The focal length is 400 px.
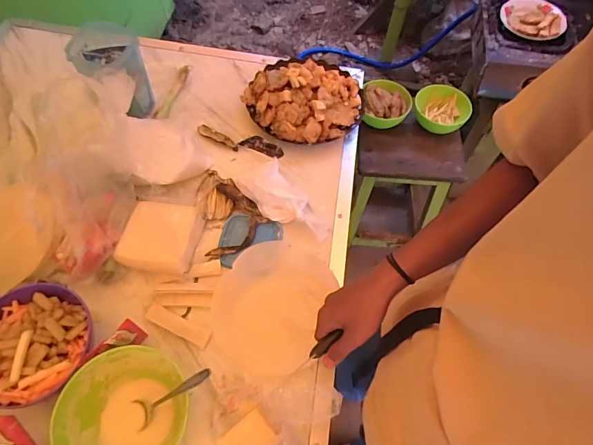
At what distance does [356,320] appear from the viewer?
44.6cm

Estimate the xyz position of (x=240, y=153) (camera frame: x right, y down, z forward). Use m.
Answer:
(-0.104, -0.129, 0.745)

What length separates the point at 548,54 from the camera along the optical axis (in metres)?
1.05

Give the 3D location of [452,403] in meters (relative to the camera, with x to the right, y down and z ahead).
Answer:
(0.126, 0.146, 0.323)

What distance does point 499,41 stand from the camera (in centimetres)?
109.0

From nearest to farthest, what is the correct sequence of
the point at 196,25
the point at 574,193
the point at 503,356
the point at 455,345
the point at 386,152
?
the point at 574,193
the point at 503,356
the point at 455,345
the point at 386,152
the point at 196,25

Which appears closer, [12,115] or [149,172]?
[149,172]

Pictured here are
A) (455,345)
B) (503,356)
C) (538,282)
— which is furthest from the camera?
(455,345)

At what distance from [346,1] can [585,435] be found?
212.8 centimetres

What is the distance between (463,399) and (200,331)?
38.0 cm

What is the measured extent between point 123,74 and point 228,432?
484mm

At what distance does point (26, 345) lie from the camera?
0.50 metres

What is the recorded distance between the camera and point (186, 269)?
0.61m

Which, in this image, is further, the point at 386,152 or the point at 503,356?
the point at 386,152

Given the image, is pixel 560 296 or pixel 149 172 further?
pixel 149 172

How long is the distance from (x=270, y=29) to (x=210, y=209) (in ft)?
4.83

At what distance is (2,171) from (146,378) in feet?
1.16

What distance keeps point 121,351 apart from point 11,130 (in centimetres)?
48.6

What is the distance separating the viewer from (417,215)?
1.42 metres

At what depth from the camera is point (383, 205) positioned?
1516mm

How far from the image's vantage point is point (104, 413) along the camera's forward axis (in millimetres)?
516

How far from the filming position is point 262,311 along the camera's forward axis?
1.977 ft

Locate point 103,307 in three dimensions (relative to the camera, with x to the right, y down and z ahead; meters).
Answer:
(-0.287, 0.125, 0.599)
